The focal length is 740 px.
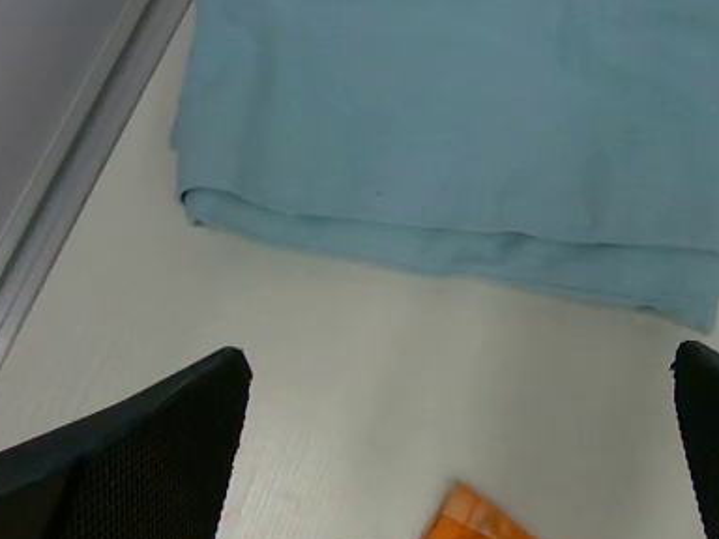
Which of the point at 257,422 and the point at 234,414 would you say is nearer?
the point at 234,414

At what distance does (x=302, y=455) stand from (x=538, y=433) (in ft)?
0.44

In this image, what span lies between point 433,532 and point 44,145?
0.33m

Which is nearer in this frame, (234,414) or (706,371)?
(706,371)

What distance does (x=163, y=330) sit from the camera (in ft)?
1.42

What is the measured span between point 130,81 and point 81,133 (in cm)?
4.4

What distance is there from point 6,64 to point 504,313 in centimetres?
31.0

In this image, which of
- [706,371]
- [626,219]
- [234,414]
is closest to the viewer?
[706,371]

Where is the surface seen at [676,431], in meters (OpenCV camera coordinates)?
(0.188, 0.096, 0.414)

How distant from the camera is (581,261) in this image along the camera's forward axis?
1.342 ft

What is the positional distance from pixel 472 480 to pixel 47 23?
356 mm

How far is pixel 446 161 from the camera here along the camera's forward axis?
422 mm

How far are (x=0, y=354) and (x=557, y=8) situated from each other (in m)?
0.37

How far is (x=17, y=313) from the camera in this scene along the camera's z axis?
44.1 cm

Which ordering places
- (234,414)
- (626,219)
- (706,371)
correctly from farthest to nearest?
(626,219) → (234,414) → (706,371)

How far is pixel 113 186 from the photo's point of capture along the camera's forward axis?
0.45 meters

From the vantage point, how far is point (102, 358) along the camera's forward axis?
0.43 meters

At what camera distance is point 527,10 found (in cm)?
42.8

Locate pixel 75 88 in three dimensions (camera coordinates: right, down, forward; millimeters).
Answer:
(-177, -114, 489)

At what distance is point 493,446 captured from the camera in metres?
0.41

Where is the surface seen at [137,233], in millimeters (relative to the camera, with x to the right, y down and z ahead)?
(-127, -21, 447)

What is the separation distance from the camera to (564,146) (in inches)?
16.61

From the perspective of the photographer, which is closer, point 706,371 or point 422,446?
point 706,371
